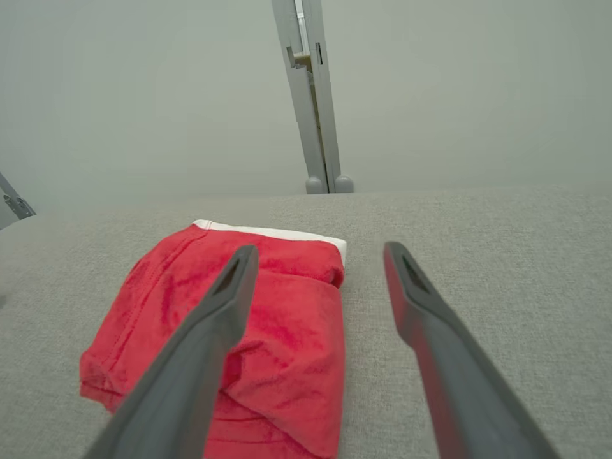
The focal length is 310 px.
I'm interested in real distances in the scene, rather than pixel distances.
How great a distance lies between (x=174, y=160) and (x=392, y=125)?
1.708 feet

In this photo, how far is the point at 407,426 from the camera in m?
0.180

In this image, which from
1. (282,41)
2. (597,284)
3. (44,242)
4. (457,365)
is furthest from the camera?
(282,41)

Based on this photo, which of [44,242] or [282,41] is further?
[282,41]

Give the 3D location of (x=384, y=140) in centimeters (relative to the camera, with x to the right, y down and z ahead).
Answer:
(16.0, -18.0, 63.4)

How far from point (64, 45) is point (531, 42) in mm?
891

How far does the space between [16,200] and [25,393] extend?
1077 millimetres

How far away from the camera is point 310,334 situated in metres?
0.190

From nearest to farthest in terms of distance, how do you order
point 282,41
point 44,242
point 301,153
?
point 44,242 → point 282,41 → point 301,153

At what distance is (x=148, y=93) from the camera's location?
2.220 ft

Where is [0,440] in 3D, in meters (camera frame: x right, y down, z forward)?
(-0.223, 0.154, 0.216)

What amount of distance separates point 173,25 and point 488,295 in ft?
2.211

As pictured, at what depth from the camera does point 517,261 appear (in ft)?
0.860

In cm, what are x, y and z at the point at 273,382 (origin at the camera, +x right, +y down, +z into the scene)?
(-1.7, 8.3, 16.9)

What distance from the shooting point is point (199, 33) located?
577mm

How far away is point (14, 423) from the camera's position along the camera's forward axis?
0.224 metres

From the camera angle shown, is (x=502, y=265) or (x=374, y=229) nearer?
(x=502, y=265)

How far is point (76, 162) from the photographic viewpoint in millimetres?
854

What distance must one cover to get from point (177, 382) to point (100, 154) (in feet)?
3.097

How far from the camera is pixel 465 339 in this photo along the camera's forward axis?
2.79 inches

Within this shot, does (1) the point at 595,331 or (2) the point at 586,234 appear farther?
(2) the point at 586,234

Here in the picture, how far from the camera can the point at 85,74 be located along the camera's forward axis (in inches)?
26.73

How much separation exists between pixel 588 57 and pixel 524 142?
15.6 centimetres
